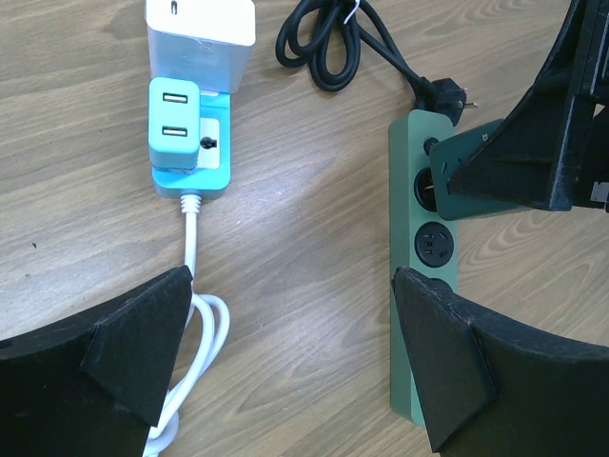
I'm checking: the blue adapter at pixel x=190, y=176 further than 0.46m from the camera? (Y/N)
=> N
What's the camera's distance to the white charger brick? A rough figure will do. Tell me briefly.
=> Close to 0.19m.
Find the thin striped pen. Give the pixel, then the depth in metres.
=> I can't answer that: there isn't a thin striped pen in the photo.
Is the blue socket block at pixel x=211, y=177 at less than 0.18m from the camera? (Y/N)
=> N
